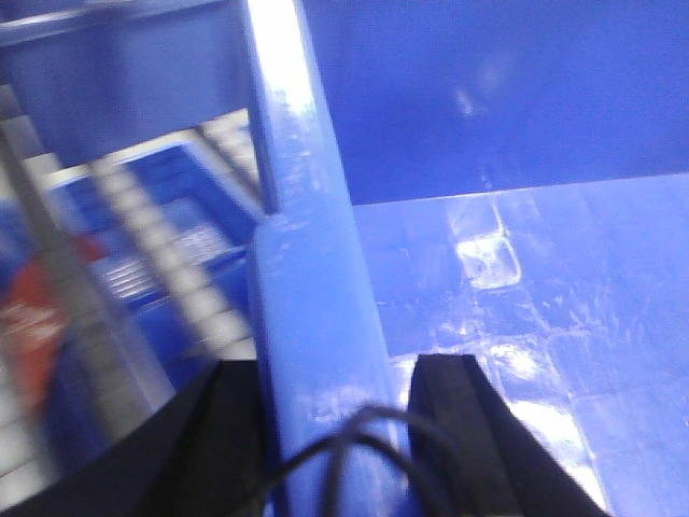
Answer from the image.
How far are the spot at pixel 290,312 and the spot at pixel 407,47 from each other in cm? Number only. -> 18.2
How far are the spot at pixel 375,400 and the spot at pixel 321,292 from each other in cm? Number only. -> 2.6
How far are the spot at pixel 287,324 and the spot at pixel 293,307 from each other in cm? Number only. -> 0.5
How far does the camera sit from the spot at pixel 289,390 in cm? Number only. -> 9.8
What's the depth of the spot at pixel 293,307 in this frame in cm? Number only. -> 11.2
What distance separates the spot at pixel 290,312 from the camera in cm? Number only. -> 11.1
distance from camera to the spot at pixel 321,292 in cm? Number only. -> 11.5
Where along the depth axis is the spot at pixel 287,324, counting from the camera in cm? Number only. -> 10.8
